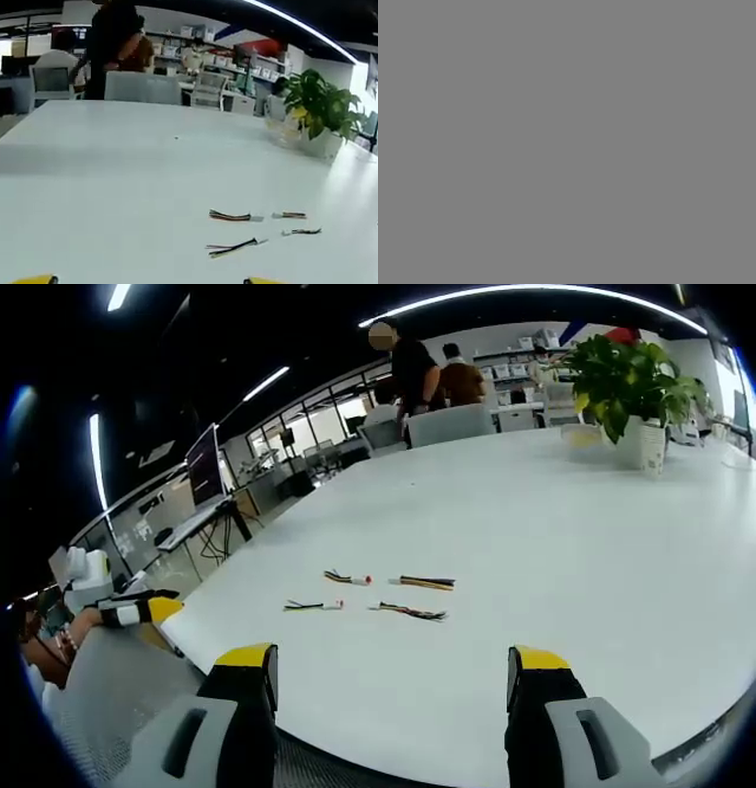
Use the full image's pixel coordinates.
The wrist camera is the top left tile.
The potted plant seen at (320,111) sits 75.9 cm from the camera.
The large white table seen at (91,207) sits 30.1 cm from the camera.
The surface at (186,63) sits 439.9 cm from the camera.
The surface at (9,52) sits 419.4 cm from the camera.
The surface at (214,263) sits 24.5 cm from the camera.
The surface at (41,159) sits 40.9 cm from the camera.
